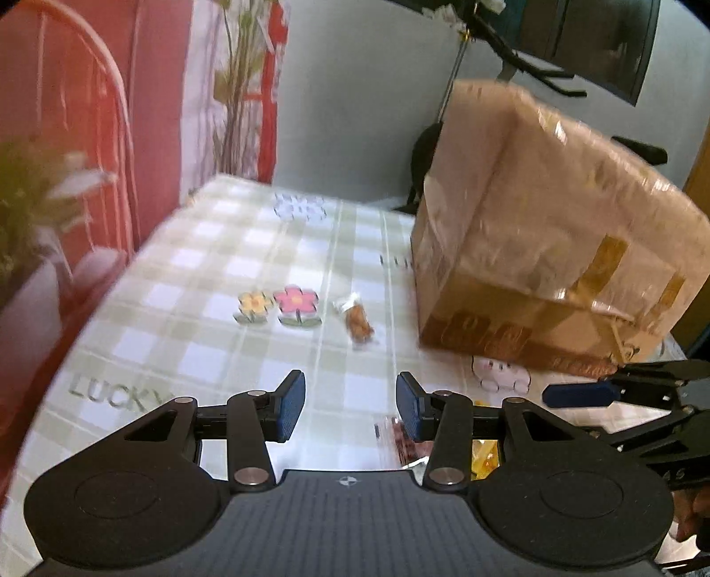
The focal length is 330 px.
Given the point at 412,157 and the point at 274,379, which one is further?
the point at 412,157

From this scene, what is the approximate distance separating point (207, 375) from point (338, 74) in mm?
1175

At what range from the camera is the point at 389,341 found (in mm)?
293

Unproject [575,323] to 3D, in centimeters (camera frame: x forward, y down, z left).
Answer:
(24.9, 2.1, -20.4)

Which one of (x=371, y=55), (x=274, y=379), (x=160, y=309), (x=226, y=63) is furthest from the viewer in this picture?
(x=371, y=55)

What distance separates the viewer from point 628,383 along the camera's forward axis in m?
0.166

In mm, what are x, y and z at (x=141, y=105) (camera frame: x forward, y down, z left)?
(267, -217, 233)

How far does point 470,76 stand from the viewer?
132.4cm

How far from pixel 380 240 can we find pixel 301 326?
0.612 feet

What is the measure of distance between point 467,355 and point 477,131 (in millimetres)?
199

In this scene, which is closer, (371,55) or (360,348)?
(360,348)

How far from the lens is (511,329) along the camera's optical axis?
10.45 inches

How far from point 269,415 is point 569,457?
3.24 inches

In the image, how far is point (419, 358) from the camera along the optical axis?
11.20 inches

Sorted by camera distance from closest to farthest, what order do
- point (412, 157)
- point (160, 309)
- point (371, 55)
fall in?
point (160, 309) → point (371, 55) → point (412, 157)

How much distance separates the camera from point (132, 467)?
5.4cm

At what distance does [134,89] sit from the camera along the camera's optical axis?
24.4 centimetres

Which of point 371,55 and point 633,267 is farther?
point 371,55

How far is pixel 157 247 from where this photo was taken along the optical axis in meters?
0.327

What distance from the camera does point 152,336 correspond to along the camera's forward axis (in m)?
0.242

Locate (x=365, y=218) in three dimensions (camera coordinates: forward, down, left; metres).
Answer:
(0.460, -0.116, -0.022)

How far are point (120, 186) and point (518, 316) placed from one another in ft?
1.387

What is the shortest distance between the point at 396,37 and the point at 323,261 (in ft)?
4.089
